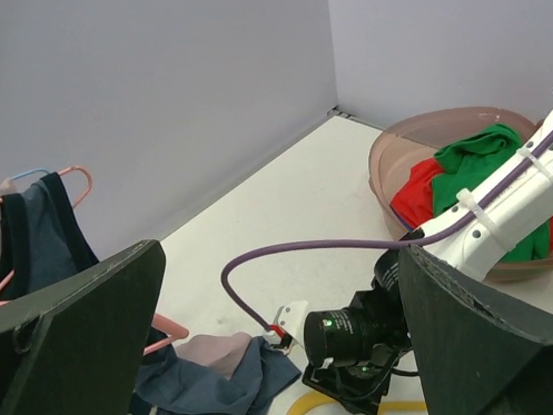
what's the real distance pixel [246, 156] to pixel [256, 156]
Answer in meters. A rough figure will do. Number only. 0.03
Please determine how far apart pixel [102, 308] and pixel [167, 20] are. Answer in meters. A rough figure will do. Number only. 0.77
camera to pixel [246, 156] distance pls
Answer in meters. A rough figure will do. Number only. 1.05
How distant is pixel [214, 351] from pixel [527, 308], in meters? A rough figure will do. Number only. 0.62
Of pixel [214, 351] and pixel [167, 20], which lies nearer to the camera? pixel [214, 351]
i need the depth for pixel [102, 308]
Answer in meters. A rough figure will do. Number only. 0.11
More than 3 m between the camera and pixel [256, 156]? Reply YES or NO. NO
